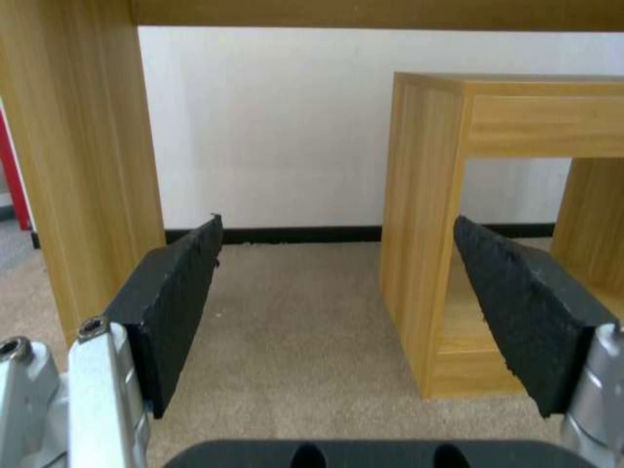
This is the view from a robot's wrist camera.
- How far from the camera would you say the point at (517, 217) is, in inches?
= 45.8
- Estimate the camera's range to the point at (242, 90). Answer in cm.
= 102.7
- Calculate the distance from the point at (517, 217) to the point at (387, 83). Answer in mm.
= 625
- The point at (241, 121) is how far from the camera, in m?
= 1.056
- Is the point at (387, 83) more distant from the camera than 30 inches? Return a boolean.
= True
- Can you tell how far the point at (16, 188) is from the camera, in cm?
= 122.9
